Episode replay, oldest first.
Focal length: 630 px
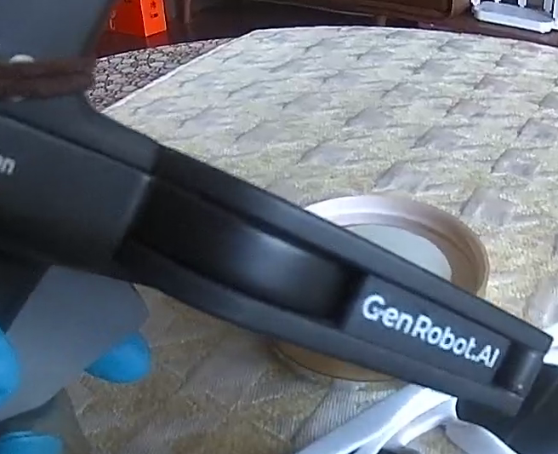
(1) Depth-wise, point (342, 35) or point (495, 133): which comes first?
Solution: point (495, 133)
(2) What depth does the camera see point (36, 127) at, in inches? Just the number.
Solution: 3.1
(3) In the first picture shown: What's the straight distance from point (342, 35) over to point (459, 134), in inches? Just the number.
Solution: 7.1
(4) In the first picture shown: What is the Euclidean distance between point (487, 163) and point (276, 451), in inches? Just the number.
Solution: 7.5
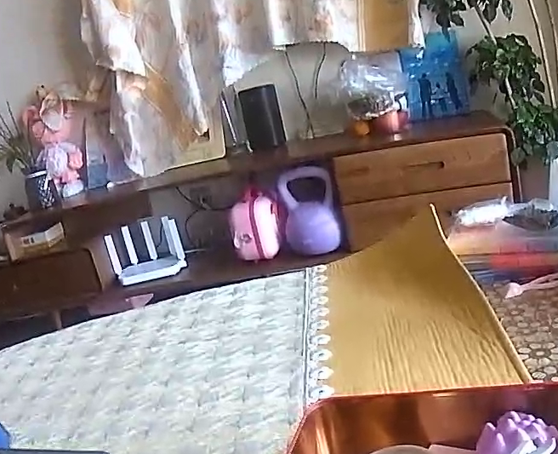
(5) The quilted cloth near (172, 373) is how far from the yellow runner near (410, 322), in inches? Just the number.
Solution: 9.8
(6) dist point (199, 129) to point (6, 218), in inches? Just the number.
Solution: 34.1
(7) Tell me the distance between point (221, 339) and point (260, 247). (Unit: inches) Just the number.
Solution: 50.2
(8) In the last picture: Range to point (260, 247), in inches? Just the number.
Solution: 77.3
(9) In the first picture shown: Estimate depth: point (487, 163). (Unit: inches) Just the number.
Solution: 11.8
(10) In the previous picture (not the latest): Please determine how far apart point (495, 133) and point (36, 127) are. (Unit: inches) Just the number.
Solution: 11.5
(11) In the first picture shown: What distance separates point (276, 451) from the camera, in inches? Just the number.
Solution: 6.8
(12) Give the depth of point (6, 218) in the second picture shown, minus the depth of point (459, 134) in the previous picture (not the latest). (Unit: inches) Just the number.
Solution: 78.3
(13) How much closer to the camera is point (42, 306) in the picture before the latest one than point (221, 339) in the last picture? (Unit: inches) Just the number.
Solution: 22.5
